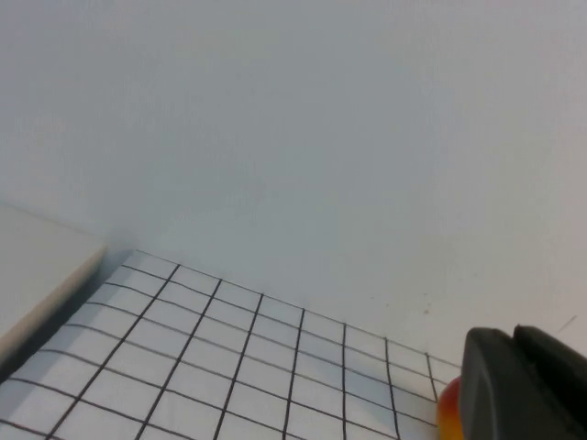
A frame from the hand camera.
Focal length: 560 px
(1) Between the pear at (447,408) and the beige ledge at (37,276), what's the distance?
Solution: 36.4 cm
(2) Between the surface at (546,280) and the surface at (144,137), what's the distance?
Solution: 42.4 cm
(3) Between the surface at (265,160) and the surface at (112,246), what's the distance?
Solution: 18.9 cm
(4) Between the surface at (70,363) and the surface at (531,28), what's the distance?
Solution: 46.0 cm
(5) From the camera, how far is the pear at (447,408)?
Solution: 46.5 cm
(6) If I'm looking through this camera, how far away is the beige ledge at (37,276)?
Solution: 48.4 cm
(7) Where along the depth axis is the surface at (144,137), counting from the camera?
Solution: 54.0 cm
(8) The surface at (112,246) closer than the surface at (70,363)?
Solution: No
